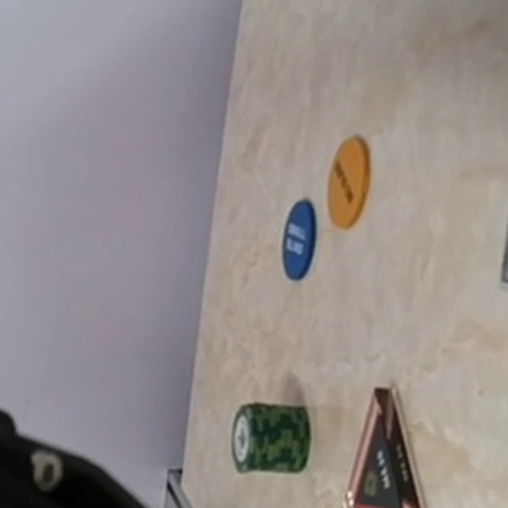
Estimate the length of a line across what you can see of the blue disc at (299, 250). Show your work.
True size ≈ 4.8 cm
Edges: (299, 202), (299, 279)
Apparent size = 279 - 202 = 77 px
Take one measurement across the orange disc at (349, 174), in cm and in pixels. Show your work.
True size ≈ 4.9 cm
Edges: (343, 228), (354, 138)
Apparent size = √((354 - 343)² + (228 - 138)²) = 91 px
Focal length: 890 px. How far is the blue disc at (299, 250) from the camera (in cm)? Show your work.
Distance from the camera = focal length · true size / apparent size = 890 · 4.8 / 77 = 55.5 cm
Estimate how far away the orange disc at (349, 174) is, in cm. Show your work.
Distance from the camera = focal length · true size / apparent size = 890 · 4.9 / 91 = 47.9 cm
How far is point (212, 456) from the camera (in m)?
0.698
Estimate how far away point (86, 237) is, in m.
0.741
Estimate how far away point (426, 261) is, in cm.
39.1
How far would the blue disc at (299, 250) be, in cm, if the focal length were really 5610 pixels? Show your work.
Distance from the camera = focal length · true size / apparent size = 5610 · 4.8 / 77 = 349.7 cm
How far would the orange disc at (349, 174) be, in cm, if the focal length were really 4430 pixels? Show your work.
Distance from the camera = focal length · true size / apparent size = 4430 · 4.9 / 91 = 238.5 cm
